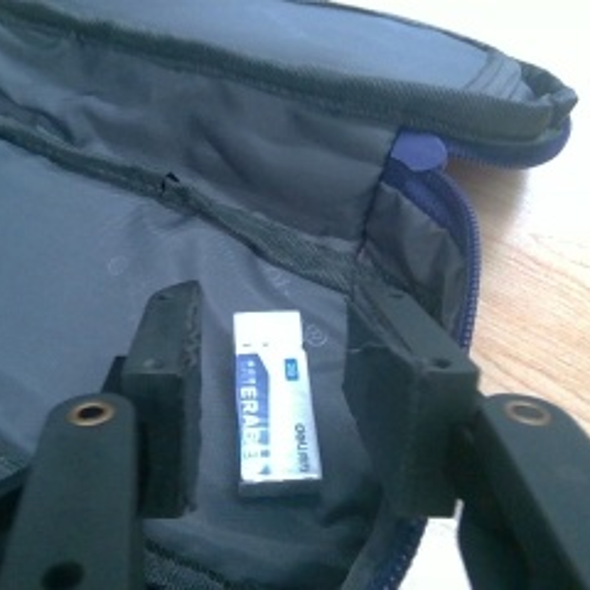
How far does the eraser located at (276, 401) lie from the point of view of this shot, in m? 0.121 metres
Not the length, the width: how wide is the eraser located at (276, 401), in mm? 17 millimetres
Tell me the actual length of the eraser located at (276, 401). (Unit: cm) 4.3 centimetres
